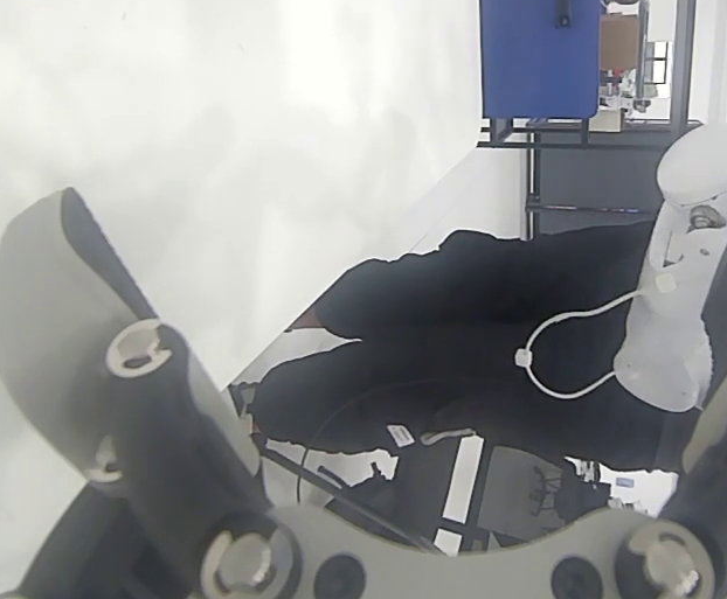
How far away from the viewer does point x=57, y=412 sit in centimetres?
8.8 cm
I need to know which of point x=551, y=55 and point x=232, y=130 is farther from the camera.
point x=551, y=55
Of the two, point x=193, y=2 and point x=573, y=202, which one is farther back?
point x=573, y=202
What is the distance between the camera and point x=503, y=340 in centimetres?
89.0 cm
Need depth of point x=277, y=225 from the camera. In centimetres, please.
31.3 cm
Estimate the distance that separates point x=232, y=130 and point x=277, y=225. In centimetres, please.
6.3 cm
